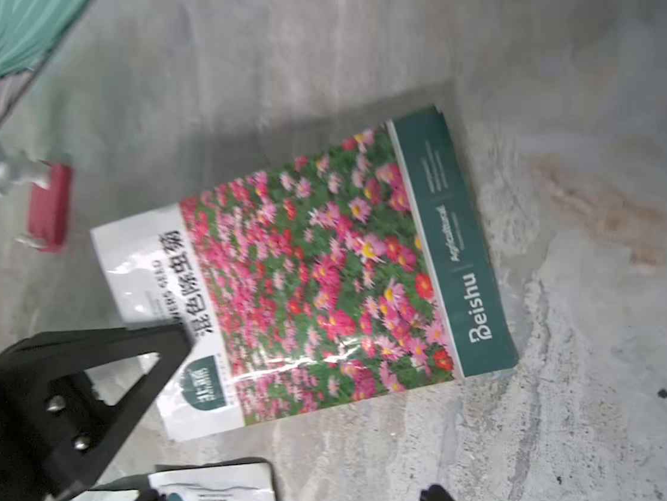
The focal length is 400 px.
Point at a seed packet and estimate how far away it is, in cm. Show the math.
Location: (322, 271)
Opposite edges: (193, 335), (482, 232)
Size in the image = sqrt((482 - 193)^2 + (335 - 232)^2) = 307 px
True size: about 14.1 cm
Distance = focal length * true size / size in the image = 400 * 14.1 / 307 = 18.4 cm
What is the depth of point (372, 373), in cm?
18.8
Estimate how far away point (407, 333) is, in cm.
18.0
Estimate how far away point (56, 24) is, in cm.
36.2
